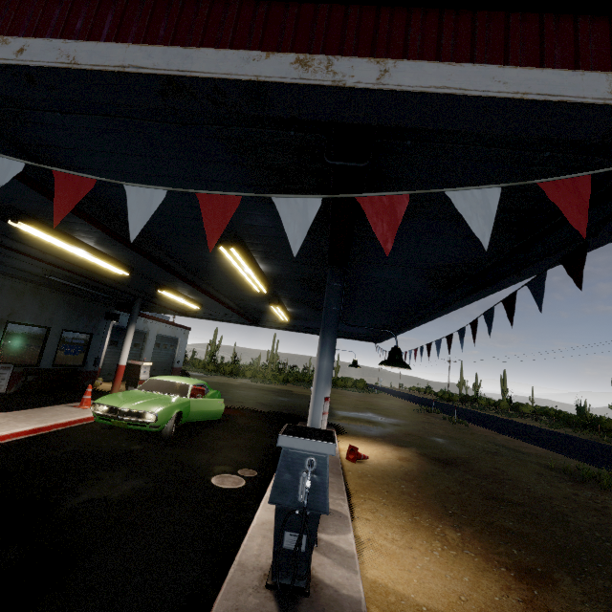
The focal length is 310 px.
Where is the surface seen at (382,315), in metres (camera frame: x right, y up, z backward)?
(2.29, -0.27, -9.22)

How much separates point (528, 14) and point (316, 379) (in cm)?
409

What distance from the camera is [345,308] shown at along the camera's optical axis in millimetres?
9016

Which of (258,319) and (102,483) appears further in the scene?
(258,319)

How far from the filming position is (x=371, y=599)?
3510mm

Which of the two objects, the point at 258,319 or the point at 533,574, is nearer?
the point at 533,574

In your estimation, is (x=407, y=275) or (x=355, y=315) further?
(x=355, y=315)

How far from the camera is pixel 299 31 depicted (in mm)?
1769

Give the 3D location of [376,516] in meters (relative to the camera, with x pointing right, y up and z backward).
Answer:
(1.28, -3.84, -5.58)

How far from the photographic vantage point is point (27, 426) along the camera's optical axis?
7.18 m

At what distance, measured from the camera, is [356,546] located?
4598 mm

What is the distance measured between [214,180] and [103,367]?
17.8m

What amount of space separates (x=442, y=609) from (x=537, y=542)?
9.61 feet

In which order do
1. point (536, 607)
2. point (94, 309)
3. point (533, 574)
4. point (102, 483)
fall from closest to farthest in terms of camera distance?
point (536, 607) < point (533, 574) < point (102, 483) < point (94, 309)

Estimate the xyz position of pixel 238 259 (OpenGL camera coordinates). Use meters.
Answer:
(-1.14, 0.79, -5.19)

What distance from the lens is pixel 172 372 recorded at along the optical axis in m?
24.6

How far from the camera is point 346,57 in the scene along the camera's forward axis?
169 centimetres

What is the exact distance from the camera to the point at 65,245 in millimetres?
5918

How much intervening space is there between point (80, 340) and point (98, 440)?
27.7 ft

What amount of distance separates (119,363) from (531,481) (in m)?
13.6

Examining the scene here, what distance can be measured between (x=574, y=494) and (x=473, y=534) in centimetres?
490

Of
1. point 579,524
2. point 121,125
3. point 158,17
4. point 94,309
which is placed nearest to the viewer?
point 158,17

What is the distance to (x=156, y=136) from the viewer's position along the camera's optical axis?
272cm
